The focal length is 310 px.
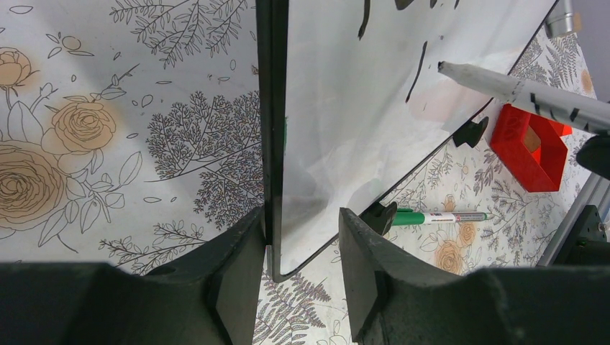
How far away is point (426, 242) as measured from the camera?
285 mm

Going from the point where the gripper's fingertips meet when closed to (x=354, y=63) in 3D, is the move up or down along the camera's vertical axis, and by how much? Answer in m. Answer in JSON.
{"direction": "up", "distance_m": 0.053}

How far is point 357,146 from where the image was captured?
0.447ft

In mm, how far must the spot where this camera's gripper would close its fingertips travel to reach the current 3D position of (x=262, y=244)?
32

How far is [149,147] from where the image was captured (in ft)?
0.575

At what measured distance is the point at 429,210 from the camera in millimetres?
290

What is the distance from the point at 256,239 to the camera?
4.37 inches

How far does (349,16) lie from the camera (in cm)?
8.0

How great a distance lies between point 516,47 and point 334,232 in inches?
8.08

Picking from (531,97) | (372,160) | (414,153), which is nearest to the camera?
(531,97)

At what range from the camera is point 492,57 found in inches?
8.13

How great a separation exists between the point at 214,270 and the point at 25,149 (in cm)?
14.1

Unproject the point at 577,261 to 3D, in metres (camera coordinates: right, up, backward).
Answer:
(0.358, -0.113, -0.404)

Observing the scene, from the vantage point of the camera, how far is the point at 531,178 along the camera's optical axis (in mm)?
361

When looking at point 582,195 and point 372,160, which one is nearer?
point 372,160

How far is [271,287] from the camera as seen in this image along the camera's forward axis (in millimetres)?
205

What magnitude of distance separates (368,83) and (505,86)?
50mm

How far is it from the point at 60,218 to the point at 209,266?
0.124 m

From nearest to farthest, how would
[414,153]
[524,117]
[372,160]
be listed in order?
[372,160], [414,153], [524,117]

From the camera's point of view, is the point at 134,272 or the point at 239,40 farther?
the point at 239,40

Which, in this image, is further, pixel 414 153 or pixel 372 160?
pixel 414 153

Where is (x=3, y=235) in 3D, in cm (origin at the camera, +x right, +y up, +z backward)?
(-14.0, -2.7, -14.1)

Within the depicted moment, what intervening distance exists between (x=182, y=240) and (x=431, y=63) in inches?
6.37

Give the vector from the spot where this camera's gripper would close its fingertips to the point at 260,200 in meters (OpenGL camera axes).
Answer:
(-0.029, 0.002, -0.057)

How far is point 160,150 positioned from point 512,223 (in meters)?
0.384

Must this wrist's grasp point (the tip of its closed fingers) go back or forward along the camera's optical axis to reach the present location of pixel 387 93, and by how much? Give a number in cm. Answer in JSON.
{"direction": "back", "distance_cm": 2.4}

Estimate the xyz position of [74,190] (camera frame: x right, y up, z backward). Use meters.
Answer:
(-0.118, -0.007, -0.156)
